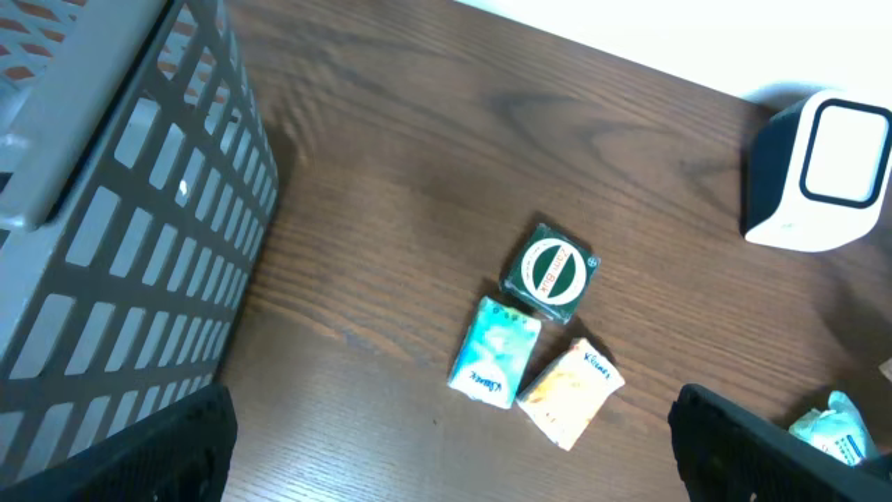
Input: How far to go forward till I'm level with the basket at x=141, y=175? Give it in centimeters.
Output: 9.0 cm forward.
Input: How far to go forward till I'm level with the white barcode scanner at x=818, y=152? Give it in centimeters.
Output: 29.9 cm forward.
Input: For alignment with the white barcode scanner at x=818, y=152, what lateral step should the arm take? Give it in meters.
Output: Looks like 0.306 m right.
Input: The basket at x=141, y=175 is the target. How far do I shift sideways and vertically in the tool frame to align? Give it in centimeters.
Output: The gripper should go 11.3 cm left and 2.5 cm up.
